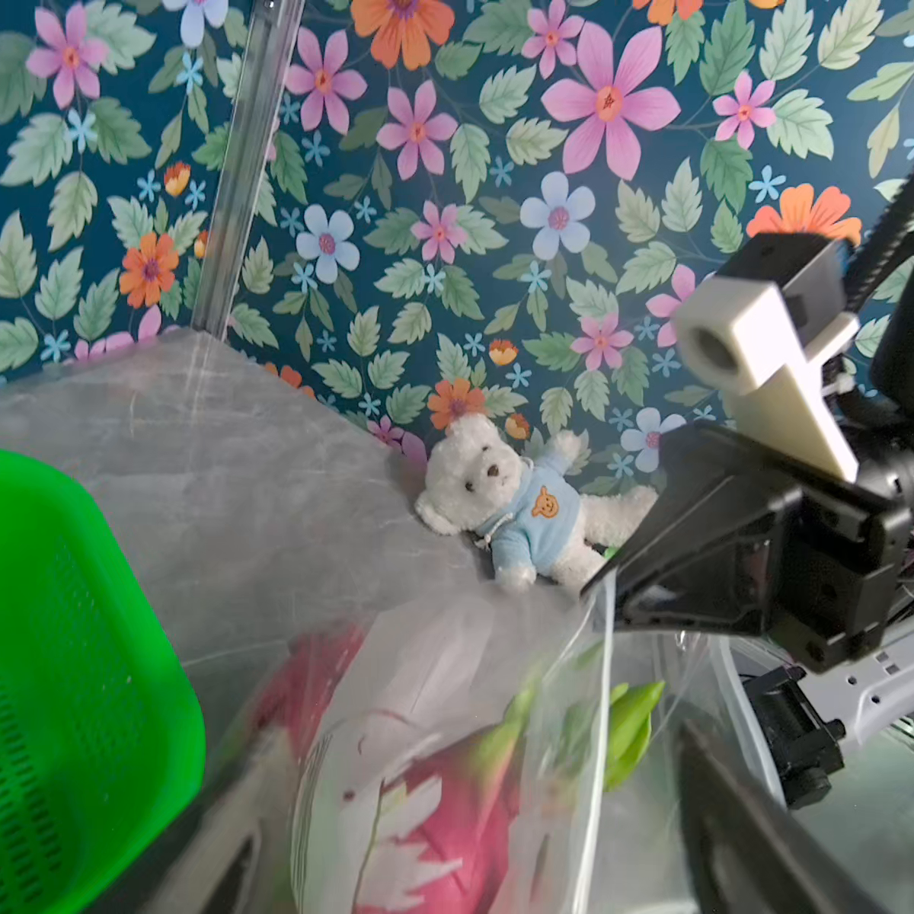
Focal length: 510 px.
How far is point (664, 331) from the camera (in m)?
0.648
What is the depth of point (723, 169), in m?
0.567
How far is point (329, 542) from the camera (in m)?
0.525
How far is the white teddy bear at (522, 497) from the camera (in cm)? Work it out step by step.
Actual size ≈ 22.1 cm
Endpoints: (442, 441), (589, 545)
Size in pixels = sqrt((589 - 442)^2 + (545 - 441)^2) = 180 px
Distance from the camera = focal length * actual size / size in pixels = 510 * 22.1 / 180 = 62.6 cm
